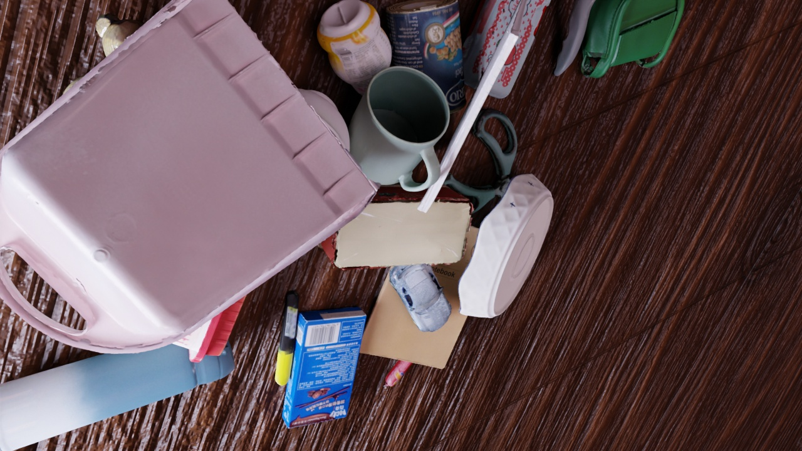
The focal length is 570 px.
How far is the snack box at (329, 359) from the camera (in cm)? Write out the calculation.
Edges: (332, 309), (313, 423)
Physical size: about 14.8 cm
Size in the image = sqrt((332 - 313)^2 + (423 - 309)^2) = 116 px
Distance from the camera = focal length * physical size / size in the image = 570 * 14.8 / 116 = 72.7 cm
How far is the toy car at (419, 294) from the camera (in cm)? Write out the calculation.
Edges: (400, 266), (437, 330)
Physical size: about 9.6 cm
Size in the image = sqrt((437 - 400)^2 + (330 - 266)^2) = 74 px
Distance from the camera = focal length * physical size / size in the image = 570 * 9.6 / 74 = 73.9 cm
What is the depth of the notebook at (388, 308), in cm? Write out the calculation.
Edges: (471, 225), (442, 369)
Physical size: about 19.7 cm
Size in the image = sqrt((471 - 442)^2 + (369 - 225)^2) = 147 px
Distance from the camera = focal length * physical size / size in the image = 570 * 19.7 / 147 = 76.4 cm
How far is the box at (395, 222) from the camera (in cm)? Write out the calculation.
Edges: (318, 245), (466, 240)
Physical size: about 17.1 cm
Size in the image = sqrt((466 - 318)^2 + (245 - 240)^2) = 148 px
Distance from the camera = focal length * physical size / size in the image = 570 * 17.1 / 148 = 65.9 cm
